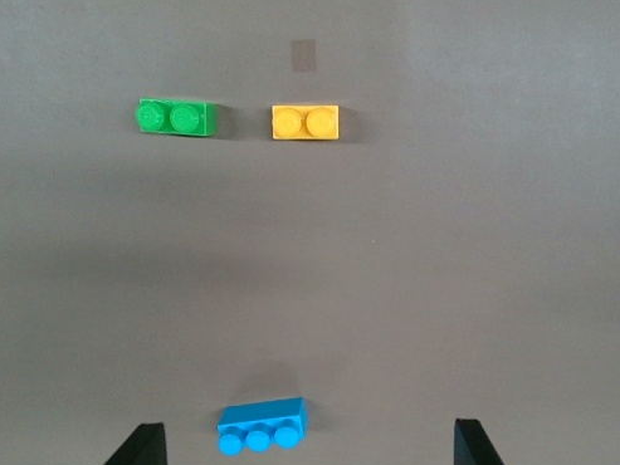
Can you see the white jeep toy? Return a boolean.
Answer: False
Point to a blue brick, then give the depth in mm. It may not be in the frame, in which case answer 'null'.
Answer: (260, 426), 540 millimeters
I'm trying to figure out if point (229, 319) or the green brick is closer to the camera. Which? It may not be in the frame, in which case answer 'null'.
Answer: green brick
